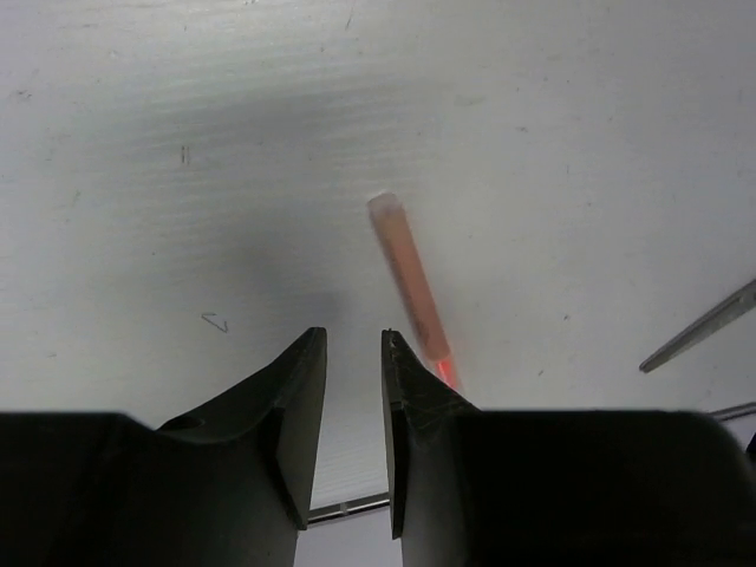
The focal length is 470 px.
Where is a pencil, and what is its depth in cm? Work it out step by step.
Position in the image: (408, 278)
Edge pixels: (401, 297), (429, 288)
Apparent span = sqrt((429 - 401)**2 + (297 - 288)**2) = 29 px
True span ~ 1.3 cm
Depth = focal length * true span / apparent span = 470 * 1.3 / 29 = 21.1 cm
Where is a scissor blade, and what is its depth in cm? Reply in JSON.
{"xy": [699, 330], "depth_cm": 25.6}
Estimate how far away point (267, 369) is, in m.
0.11
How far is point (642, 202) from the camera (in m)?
0.21
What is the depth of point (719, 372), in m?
0.28
